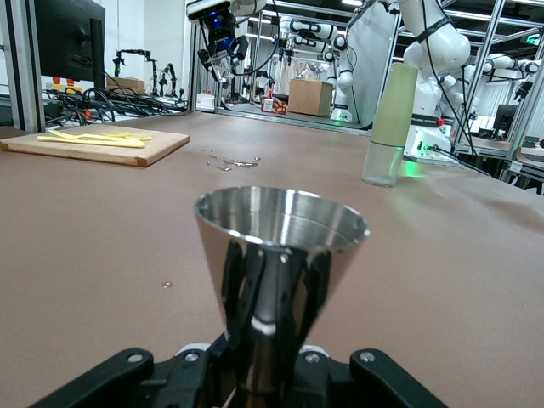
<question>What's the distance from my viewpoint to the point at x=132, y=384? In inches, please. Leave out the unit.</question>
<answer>3.9</answer>
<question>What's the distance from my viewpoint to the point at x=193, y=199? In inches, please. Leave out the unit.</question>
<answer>17.4</answer>
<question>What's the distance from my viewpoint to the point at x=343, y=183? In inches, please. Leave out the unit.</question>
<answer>25.5</answer>
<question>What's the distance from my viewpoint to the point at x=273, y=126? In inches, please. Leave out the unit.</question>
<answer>64.3</answer>
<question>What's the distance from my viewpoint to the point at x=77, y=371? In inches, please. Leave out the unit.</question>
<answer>6.5</answer>
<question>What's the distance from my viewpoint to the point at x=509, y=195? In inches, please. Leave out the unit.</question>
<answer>29.6</answer>
